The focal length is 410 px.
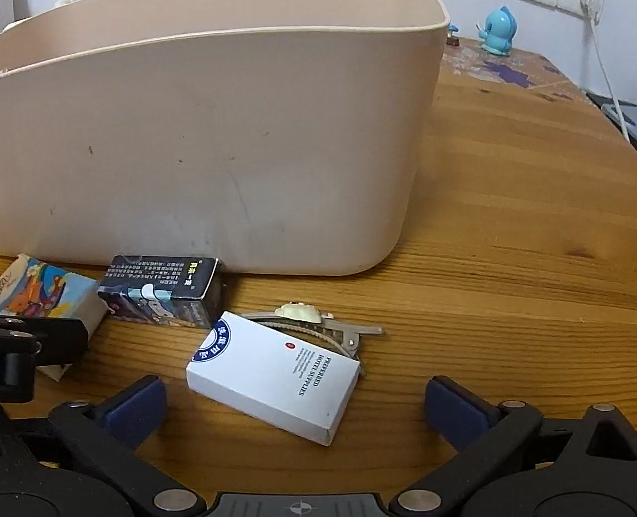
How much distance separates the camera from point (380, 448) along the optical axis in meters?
0.139

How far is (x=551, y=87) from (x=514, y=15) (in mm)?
185

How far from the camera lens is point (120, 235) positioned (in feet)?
0.545

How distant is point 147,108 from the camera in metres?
0.117

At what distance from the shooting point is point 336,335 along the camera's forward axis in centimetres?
16.1

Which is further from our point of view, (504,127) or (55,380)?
(504,127)

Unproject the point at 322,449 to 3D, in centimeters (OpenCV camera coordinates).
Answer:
(0.2, 6.9, 13.9)

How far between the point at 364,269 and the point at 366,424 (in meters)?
0.070

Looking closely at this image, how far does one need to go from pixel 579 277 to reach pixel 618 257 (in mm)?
48

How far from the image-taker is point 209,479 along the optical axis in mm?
129

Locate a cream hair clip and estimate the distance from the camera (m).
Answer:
(309,320), 0.160 m

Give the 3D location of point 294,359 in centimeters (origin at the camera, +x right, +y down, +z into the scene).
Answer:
(-0.9, 3.7, 14.8)

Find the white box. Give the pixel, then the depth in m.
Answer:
(273,383), 0.141 m

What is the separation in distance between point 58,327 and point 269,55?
12.2cm

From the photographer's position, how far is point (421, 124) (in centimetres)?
14.1

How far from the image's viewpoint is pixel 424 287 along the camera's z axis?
19.4 cm

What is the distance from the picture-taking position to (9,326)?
0.349 ft

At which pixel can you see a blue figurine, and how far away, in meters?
(497,31), 0.466 meters

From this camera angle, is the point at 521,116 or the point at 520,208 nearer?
the point at 520,208
